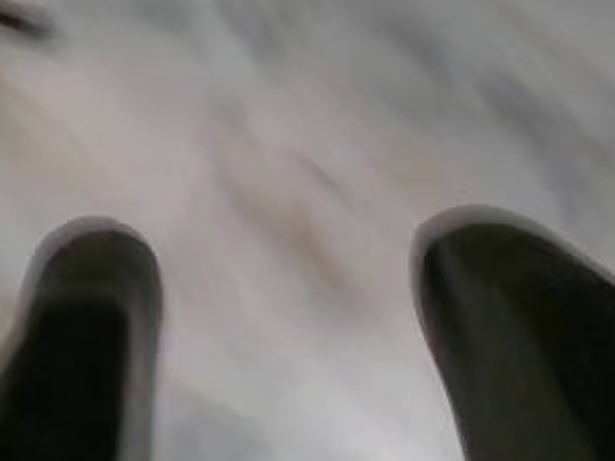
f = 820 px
Q: Of the spot at pixel (212,372) and the spot at pixel (512,236), which has the smaller depth?
A) the spot at pixel (512,236) B) the spot at pixel (212,372)
A: A)
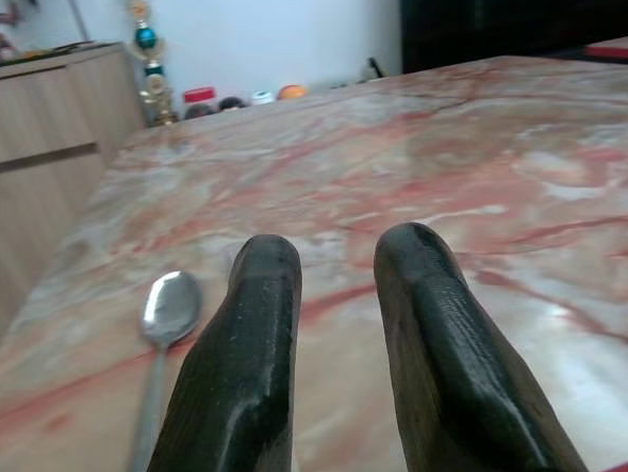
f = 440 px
Q: Of the spot at pixel (573,420) and the spot at pixel (451,168), which has the smaller depth?
A) the spot at pixel (573,420) B) the spot at pixel (451,168)
A: A)
